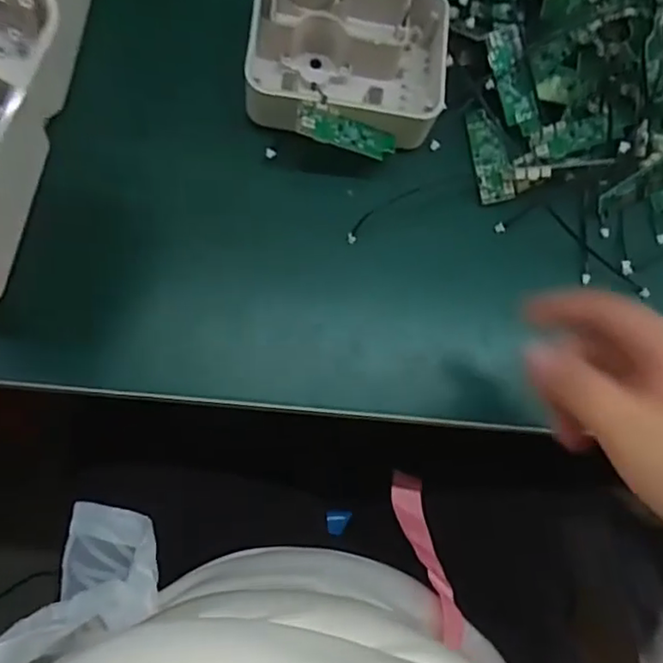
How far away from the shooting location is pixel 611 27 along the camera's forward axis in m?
0.411

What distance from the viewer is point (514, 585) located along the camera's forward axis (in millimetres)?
474

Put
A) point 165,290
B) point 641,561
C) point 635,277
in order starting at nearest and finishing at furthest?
point 641,561, point 165,290, point 635,277

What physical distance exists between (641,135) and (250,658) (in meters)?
0.412

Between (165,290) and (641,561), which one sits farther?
(165,290)

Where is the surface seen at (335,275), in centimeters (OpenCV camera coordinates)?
(0.3, -3.7, 40.5)

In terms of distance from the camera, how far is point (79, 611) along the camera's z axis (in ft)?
1.222

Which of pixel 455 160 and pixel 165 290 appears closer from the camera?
pixel 165 290

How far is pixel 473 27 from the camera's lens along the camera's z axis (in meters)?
0.418

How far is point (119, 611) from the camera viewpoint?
1.297ft

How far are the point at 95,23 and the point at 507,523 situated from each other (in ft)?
1.584

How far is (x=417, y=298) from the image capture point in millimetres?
409

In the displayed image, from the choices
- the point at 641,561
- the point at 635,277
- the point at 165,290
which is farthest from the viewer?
the point at 635,277

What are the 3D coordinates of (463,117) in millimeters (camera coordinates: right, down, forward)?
(94, -152, 440)

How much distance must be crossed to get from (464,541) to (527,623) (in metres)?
0.077

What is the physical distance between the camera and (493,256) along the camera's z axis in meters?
0.418

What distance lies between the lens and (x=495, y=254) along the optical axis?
0.418 m

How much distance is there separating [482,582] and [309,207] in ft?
1.089

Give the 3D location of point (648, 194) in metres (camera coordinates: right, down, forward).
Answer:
(0.231, -0.099, 0.445)

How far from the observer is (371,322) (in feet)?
1.322

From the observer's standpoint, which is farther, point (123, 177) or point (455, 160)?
point (455, 160)

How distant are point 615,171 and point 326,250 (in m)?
0.217

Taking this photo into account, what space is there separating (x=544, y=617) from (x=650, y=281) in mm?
268
